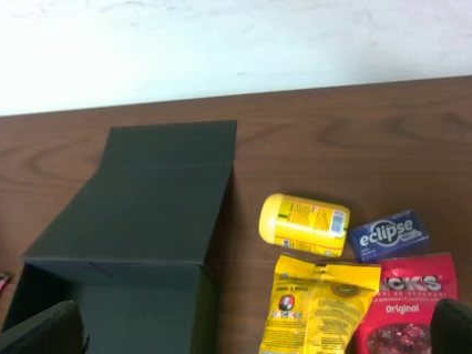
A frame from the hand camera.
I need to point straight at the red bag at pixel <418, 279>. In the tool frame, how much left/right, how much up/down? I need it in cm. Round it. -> 17 cm to the right, then 16 cm down.
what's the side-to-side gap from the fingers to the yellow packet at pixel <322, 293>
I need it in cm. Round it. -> 7 cm to the right.
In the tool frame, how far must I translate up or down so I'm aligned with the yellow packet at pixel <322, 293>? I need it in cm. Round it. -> 16 cm down.
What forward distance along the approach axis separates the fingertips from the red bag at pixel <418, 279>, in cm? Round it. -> 23 cm.
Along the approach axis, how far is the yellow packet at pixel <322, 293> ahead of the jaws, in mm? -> 211 mm.
